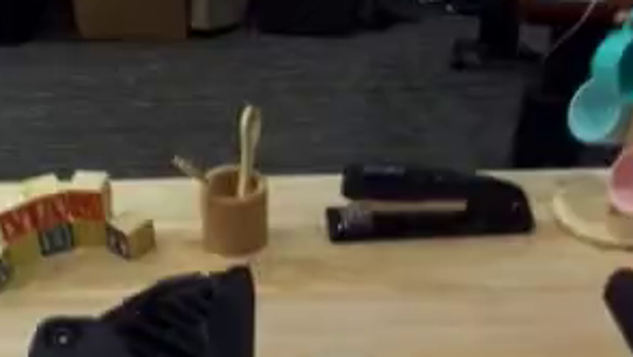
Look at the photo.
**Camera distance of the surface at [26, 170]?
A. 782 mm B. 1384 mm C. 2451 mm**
C. 2451 mm

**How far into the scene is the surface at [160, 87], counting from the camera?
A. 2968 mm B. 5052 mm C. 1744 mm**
A. 2968 mm

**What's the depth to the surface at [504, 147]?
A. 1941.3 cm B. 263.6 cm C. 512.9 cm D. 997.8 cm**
B. 263.6 cm

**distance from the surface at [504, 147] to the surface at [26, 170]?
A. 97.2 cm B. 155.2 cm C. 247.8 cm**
B. 155.2 cm

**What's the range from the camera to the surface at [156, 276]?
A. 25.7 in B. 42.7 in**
A. 25.7 in

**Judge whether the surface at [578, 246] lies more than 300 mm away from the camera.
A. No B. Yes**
B. Yes

